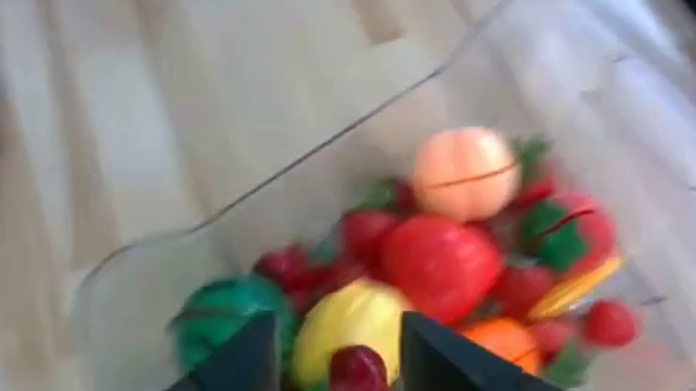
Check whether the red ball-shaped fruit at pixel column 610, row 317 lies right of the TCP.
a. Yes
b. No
a
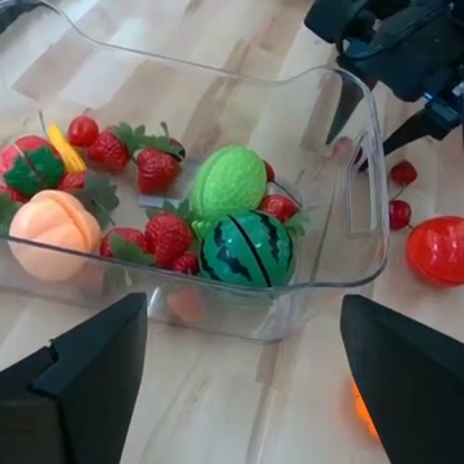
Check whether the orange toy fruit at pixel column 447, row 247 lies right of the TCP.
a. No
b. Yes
b
